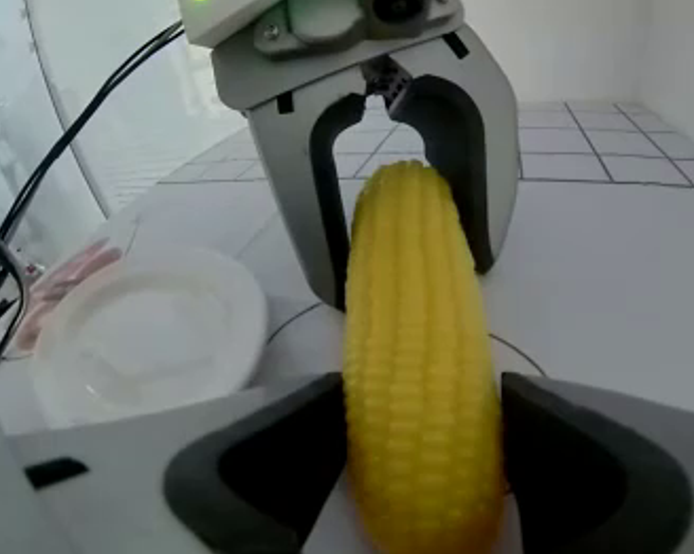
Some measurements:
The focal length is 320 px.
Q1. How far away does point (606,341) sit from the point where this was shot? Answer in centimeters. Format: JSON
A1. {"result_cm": 10.3}

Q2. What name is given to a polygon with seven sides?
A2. A heptagon

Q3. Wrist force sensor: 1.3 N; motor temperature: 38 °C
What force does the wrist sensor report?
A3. The wrist sensor reports a force of 1.3 N.

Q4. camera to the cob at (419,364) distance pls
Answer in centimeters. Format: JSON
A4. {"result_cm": 8.7}

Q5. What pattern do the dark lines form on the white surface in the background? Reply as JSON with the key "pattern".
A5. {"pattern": "grid"}

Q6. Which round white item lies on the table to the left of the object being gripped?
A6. A plate

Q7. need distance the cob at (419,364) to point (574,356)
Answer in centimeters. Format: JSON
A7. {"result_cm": 7.0}

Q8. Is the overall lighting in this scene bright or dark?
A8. Bright

